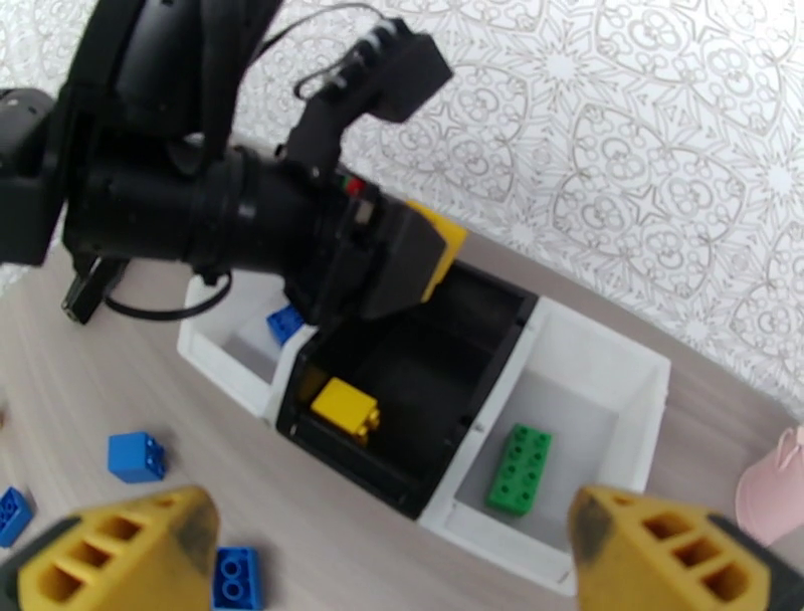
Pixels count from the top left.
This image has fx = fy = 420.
Suppose someone rolled the blue cube near (135, 452) directly at the green brick near (515, 486). Would it head toward the left or right of the photo?

Right.

Looking through the back of a transparency of this image, is the green brick near (515, 486) on the right or left of the blue cube near (135, 452)?

Left.

